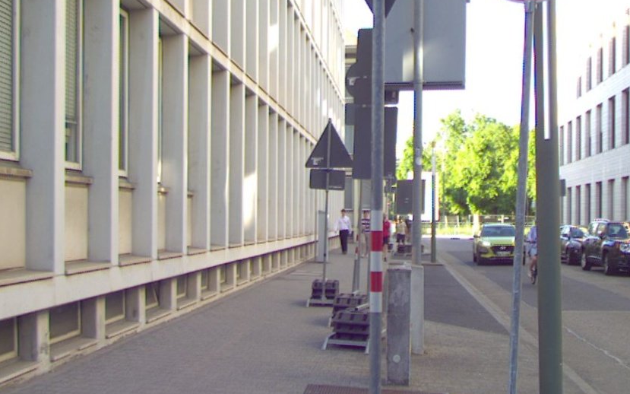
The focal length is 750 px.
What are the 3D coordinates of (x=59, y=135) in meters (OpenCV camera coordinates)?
(-2.27, -0.52, 6.78)

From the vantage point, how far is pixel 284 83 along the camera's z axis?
1967cm

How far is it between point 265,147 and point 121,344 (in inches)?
370

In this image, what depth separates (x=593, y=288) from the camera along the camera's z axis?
1712 cm

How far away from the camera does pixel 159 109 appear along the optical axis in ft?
34.4

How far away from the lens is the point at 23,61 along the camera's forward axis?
22.0ft

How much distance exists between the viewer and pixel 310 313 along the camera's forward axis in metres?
11.3

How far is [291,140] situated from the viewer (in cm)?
2092

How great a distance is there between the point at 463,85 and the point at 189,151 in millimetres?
4649

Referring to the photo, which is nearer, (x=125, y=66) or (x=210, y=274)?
(x=125, y=66)

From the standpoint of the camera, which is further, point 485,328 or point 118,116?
point 485,328

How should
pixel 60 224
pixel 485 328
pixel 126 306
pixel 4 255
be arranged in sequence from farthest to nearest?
pixel 485 328
pixel 126 306
pixel 60 224
pixel 4 255

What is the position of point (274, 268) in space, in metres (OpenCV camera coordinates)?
(-1.00, 1.70, 18.71)

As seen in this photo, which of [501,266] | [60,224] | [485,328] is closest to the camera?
[60,224]

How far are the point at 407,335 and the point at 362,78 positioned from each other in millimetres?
3250

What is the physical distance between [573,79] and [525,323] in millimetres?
40256

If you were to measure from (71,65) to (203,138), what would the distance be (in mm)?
4164

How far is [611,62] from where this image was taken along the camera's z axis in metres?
39.0

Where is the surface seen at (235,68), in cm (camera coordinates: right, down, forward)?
(-144, -222, 1367)

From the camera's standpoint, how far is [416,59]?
8.96 meters

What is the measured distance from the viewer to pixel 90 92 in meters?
8.02

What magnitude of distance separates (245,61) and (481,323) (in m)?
6.75

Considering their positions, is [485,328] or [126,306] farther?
[485,328]
